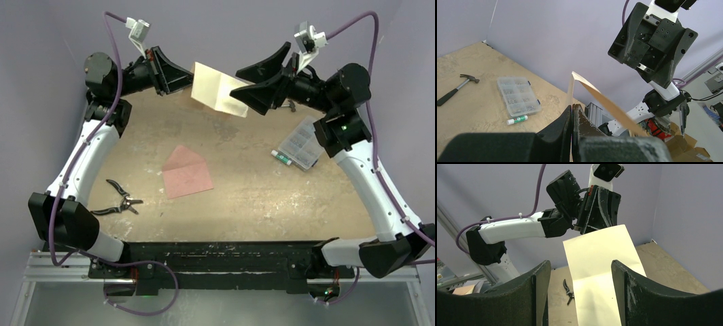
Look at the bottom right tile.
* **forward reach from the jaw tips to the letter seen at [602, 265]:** 4.7cm
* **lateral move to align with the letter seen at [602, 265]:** right 3.1cm
